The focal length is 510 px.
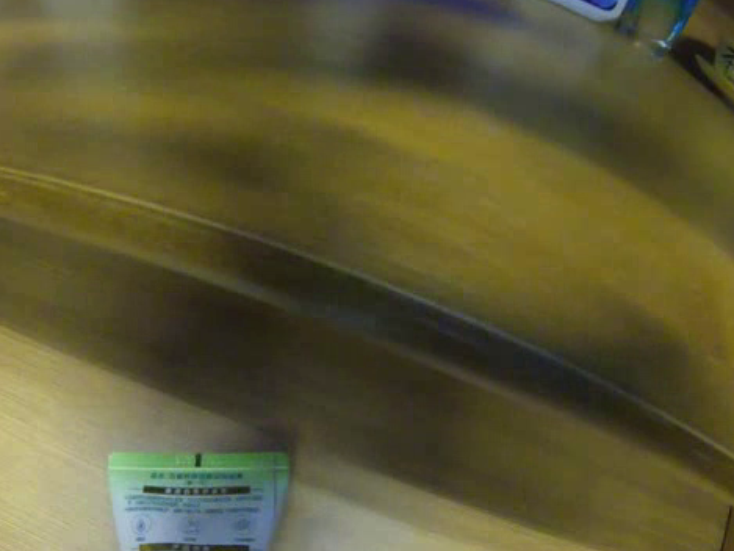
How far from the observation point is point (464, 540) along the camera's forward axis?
0.516 ft

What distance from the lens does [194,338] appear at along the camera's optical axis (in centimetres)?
16.4

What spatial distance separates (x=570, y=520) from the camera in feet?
0.579

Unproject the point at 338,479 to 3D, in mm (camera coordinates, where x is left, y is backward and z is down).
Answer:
(7, -154, 75)

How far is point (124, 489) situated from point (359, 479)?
3.01 inches

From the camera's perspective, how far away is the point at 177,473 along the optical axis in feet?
0.419

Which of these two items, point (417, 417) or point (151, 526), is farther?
point (417, 417)

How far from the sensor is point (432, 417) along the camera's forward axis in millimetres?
178

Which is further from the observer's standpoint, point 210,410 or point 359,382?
point 359,382

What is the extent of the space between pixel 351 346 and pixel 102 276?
0.308ft

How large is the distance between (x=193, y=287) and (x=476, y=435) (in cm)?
12.1

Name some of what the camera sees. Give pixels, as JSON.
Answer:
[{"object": "brown wooden counter", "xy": [313, 115]}]

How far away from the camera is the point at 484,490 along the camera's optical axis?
0.170 m

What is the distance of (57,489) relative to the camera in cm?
12.2

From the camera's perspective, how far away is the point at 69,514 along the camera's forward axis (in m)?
0.120

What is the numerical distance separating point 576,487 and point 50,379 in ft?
0.681

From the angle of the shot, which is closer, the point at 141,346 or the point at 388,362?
the point at 141,346

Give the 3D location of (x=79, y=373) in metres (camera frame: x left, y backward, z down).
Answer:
(0.093, -0.144, 0.034)
